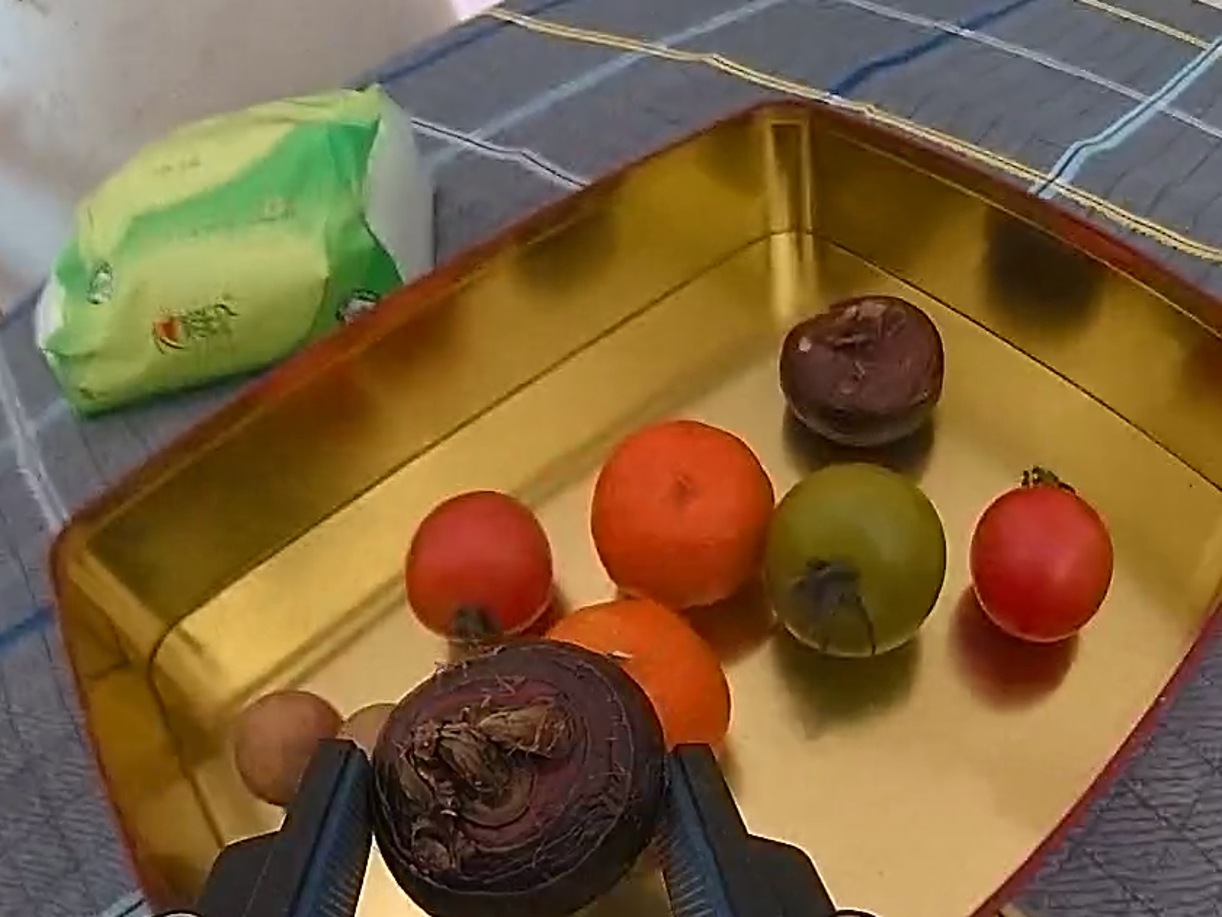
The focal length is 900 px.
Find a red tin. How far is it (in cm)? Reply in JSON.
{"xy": [244, 505], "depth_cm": 21.6}
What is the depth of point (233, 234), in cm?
25.6
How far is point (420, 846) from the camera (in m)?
0.11
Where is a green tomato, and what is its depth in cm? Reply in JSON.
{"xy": [853, 555], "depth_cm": 15.5}
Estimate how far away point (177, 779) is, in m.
0.18
